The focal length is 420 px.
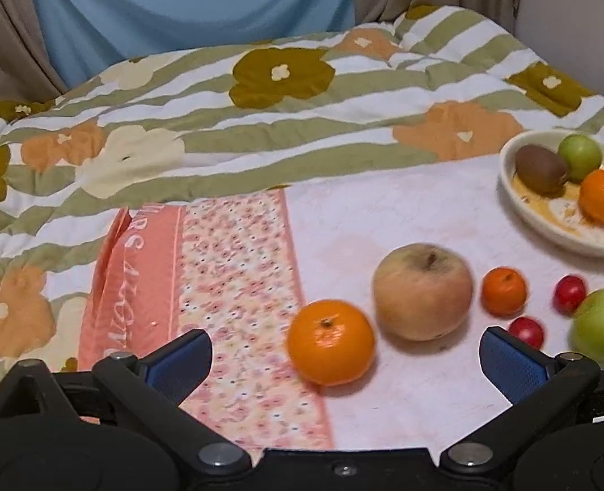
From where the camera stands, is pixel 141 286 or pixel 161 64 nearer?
pixel 141 286

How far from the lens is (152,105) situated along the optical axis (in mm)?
989

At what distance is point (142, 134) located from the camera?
0.898 meters

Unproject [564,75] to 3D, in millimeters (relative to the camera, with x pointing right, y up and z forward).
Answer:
(671, 444, 877)

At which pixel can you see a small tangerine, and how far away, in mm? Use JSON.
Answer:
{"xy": [505, 292], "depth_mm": 290}

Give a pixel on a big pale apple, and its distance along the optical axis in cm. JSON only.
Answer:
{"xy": [423, 291], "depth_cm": 26.3}

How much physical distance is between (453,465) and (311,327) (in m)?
0.216

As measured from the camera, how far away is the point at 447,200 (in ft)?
1.317

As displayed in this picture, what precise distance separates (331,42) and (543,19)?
763 mm

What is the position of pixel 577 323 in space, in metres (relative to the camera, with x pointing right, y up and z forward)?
(0.198, -0.058, 0.256)

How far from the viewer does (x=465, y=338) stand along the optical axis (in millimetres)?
297

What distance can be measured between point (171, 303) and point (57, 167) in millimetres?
710

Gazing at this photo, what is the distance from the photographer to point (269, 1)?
4.375 feet

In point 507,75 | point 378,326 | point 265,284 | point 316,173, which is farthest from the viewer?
point 507,75

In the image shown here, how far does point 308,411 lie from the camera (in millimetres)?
275

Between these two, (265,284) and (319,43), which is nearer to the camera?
(265,284)

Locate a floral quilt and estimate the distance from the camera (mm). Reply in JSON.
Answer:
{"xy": [297, 110], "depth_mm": 891}

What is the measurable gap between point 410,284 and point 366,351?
0.052 m

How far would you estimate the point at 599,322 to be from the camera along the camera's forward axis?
241 mm

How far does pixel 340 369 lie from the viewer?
10.34 inches
